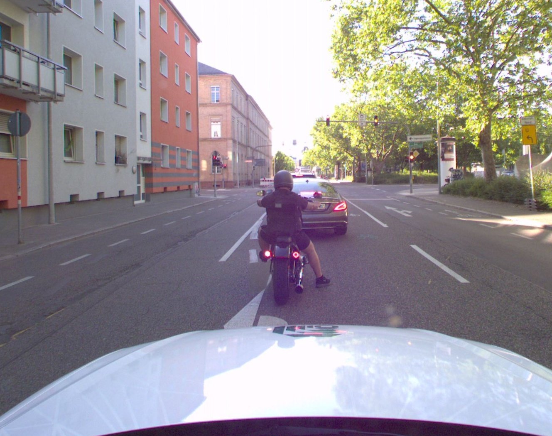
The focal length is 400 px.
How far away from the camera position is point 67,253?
912 cm

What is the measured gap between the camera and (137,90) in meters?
20.5

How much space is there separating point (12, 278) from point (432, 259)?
7.11 m

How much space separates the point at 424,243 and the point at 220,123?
140ft

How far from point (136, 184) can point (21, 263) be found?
41.3 feet

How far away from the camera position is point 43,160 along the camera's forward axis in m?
13.4

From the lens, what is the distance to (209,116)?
158 ft

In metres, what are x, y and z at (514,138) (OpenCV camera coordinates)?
(12.70, -4.16, 20.27)

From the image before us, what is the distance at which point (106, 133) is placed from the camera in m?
17.4

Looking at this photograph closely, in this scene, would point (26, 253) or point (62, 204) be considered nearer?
point (26, 253)

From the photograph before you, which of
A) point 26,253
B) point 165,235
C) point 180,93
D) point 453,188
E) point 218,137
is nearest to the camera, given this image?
point 26,253

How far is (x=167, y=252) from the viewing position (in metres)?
8.82

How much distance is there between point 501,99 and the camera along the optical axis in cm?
1966

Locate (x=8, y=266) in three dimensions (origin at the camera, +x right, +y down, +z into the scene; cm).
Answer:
(-501, 85, 808)

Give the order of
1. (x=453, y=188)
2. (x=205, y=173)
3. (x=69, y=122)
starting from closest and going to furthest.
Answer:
1. (x=69, y=122)
2. (x=453, y=188)
3. (x=205, y=173)

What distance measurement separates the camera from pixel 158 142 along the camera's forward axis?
23.4 meters

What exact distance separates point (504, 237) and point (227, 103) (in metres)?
42.5

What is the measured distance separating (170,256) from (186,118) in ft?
73.1

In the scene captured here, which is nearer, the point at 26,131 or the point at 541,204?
the point at 26,131

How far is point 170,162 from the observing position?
25.3 m

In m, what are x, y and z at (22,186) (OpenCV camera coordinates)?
(-7.56, -1.00, 12.56)

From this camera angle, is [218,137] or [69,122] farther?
[218,137]

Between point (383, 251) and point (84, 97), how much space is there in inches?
526
